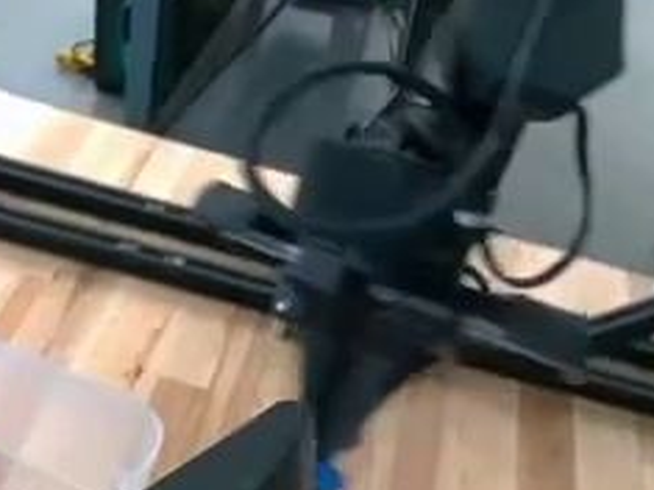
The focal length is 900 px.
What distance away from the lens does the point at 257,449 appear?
90 mm

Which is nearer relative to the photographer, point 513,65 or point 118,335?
point 513,65

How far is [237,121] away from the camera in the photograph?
222.8 cm

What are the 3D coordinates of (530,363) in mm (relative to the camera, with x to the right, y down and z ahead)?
(155, 90, 672)

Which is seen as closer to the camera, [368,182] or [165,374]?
[368,182]

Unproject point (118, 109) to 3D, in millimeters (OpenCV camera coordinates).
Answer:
(-494, -320, 2250)

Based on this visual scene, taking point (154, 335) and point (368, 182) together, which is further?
point (154, 335)

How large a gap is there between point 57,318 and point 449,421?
28.4 centimetres

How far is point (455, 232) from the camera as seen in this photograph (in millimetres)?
362

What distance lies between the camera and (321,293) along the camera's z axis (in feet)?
1.240

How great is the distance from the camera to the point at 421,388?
656 mm

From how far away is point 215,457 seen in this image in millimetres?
89

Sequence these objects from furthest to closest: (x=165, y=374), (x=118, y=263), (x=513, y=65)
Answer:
(x=118, y=263)
(x=165, y=374)
(x=513, y=65)

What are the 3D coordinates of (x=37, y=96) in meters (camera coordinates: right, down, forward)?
(-0.711, -0.366, 2.346)

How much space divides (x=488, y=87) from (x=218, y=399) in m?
0.352

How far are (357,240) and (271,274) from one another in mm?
371

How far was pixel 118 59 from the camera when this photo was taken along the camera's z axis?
2.198 meters

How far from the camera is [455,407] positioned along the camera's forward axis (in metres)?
0.647

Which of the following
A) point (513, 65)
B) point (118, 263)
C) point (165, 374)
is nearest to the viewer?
point (513, 65)

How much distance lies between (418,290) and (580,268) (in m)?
0.477

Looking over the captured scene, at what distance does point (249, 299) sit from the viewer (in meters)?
0.686

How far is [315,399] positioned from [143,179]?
0.440 meters

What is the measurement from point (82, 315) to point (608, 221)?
1.942 metres
